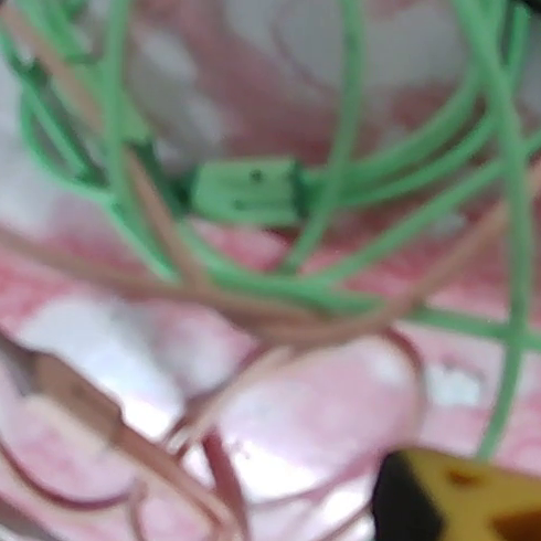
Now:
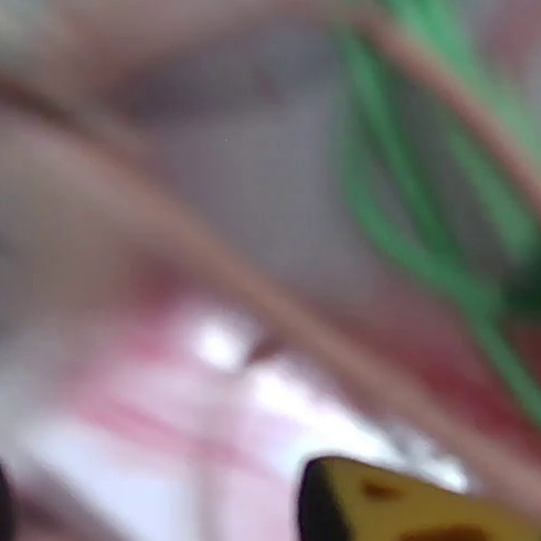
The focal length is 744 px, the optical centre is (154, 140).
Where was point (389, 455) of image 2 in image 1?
[82, 324]
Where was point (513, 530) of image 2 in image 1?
on the gripper
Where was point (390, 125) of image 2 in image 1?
[42, 102]
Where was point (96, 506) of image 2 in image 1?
out of view
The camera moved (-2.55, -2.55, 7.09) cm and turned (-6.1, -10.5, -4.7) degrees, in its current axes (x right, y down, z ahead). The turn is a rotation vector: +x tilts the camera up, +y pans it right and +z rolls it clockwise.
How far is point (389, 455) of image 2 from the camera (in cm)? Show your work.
Same point in image 1: (82, 324)
Lens distortion: too large to triangulate
Depth ≈ 10.6 cm
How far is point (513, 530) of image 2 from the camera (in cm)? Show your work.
Same point in image 1: it moves with the camera, so can't triangulate
Depth ≈ 6.3 cm
